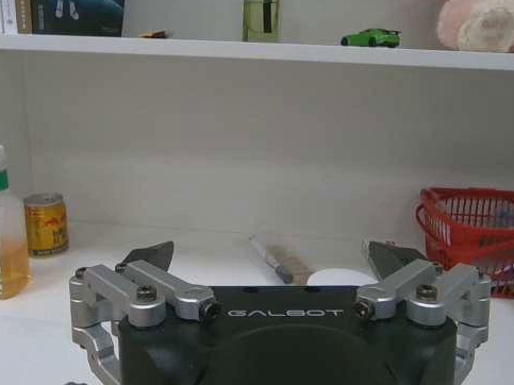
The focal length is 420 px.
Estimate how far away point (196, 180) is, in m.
0.774
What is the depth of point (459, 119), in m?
0.716
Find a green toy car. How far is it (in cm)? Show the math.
Location: (369, 38)
Edges: (342, 38), (400, 38)
Apparent span = 400 - 342 = 58 px
Physical span ≈ 7.8 cm
Distance = focal length · physical span / apparent span = 420 · 7.8 / 58 = 56.5 cm
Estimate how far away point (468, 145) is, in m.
0.726
